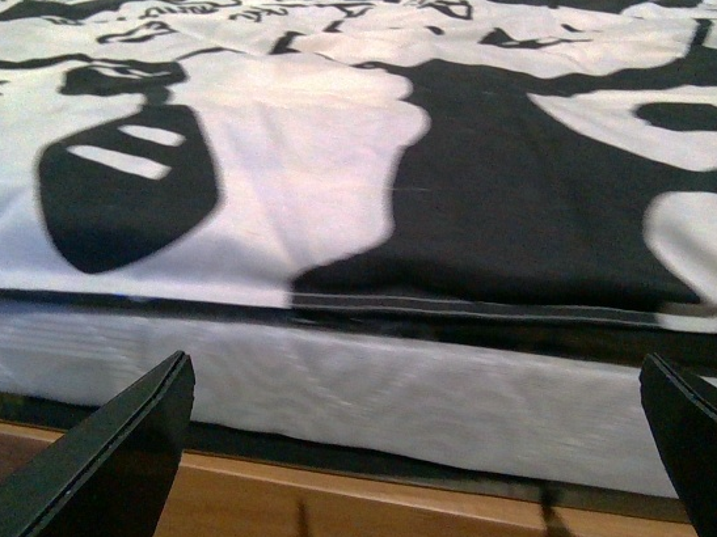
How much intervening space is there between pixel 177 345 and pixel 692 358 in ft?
0.565

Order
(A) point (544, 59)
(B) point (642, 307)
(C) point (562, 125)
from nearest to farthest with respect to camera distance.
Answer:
(B) point (642, 307) → (C) point (562, 125) → (A) point (544, 59)

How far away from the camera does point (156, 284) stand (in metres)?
0.183

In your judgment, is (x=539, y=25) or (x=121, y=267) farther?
(x=539, y=25)

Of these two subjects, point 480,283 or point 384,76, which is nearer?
point 480,283

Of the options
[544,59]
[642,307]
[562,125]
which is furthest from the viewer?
[544,59]

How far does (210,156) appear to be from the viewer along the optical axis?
20.6 cm

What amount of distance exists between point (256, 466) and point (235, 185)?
4.17 inches

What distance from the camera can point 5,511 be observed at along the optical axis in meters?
0.063

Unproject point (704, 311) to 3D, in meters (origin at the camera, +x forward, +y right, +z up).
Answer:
(0.155, 0.105, -0.013)

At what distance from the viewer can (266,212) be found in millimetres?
186

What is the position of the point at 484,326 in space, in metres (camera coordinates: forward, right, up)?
(0.167, 0.040, -0.019)

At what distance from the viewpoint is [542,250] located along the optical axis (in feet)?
0.552

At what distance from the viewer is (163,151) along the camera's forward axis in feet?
0.689

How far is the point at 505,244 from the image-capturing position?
17.2cm

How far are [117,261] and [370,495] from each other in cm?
12.3

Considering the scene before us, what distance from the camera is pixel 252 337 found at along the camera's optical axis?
0.605 feet

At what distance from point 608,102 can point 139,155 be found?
0.707 ft

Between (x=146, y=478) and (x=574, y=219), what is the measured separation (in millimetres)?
150

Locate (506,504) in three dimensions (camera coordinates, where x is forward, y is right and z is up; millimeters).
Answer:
(184, 52, -83)

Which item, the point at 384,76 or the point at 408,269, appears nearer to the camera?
the point at 408,269

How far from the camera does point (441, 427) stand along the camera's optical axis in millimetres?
189

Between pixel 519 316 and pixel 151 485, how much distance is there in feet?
0.385
